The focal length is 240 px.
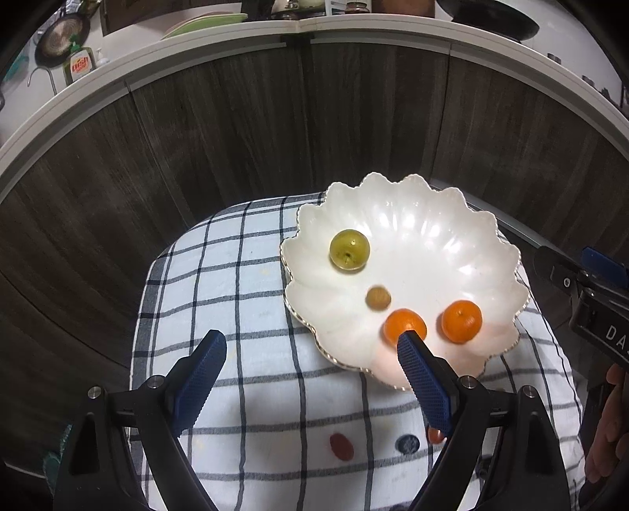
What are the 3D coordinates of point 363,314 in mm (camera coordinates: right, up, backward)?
(58, -52, -259)

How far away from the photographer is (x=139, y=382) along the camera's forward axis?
0.703 ft

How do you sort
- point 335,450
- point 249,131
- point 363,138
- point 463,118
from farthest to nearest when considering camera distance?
1. point 363,138
2. point 249,131
3. point 463,118
4. point 335,450

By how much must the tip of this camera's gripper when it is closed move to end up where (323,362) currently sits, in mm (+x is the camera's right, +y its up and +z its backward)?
(13, -63, -106)

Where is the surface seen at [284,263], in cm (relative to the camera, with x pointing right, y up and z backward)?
(-2.6, 0.4, -24.0)

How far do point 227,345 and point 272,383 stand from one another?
0.07 metres

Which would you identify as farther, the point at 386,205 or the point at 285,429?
the point at 386,205

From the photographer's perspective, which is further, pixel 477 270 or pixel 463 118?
pixel 463 118

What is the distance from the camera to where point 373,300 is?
0.25 metres

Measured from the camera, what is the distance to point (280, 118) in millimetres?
548

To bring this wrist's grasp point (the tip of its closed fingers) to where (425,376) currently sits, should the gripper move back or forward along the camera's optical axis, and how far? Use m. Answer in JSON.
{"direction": "back", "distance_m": 0.053}

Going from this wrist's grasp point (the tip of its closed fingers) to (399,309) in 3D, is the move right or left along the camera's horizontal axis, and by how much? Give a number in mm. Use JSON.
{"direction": "right", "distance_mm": 85}

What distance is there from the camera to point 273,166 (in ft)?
2.05

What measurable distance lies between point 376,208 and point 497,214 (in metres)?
0.37

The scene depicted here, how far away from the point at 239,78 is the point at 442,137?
1.518 feet

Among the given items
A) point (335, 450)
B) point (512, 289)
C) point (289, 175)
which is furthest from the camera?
point (289, 175)

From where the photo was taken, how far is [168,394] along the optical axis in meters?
0.06

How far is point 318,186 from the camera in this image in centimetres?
80.0

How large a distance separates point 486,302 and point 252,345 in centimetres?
27.9

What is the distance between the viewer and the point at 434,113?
0.39 m

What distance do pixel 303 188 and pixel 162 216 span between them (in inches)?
18.96

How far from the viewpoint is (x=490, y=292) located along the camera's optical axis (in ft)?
0.77

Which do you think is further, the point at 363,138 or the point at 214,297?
the point at 363,138

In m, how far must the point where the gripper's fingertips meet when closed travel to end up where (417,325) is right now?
0.12

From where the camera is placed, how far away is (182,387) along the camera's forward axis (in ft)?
0.22

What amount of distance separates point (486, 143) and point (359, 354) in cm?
48.3

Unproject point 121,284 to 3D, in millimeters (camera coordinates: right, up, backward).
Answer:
(-414, -38, -408)
